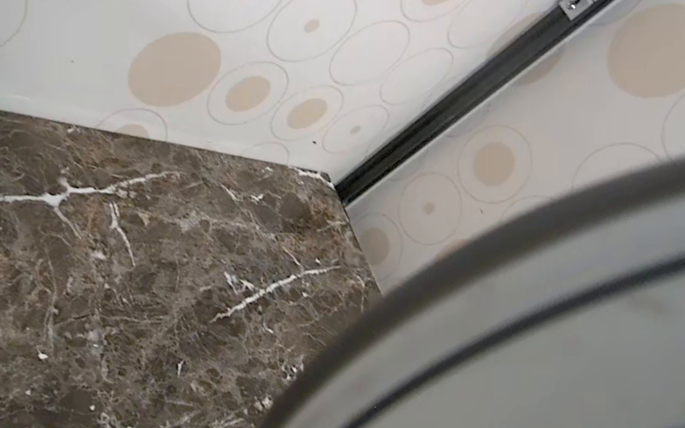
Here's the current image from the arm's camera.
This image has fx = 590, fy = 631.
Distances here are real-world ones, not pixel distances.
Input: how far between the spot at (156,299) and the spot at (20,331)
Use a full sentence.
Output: distance from the spot at (156,299) to the spot at (20,331) is roughly 14.5 centimeters
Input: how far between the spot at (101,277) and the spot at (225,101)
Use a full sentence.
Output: distance from the spot at (101,277) to the spot at (225,101) is roughly 26.4 centimeters
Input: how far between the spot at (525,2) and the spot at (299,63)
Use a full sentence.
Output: distance from the spot at (525,2) to the spot at (299,63) is roughly 30.2 centimeters
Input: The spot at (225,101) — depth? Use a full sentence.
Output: From where the picture was taken, the spot at (225,101) is about 69.4 centimeters away.
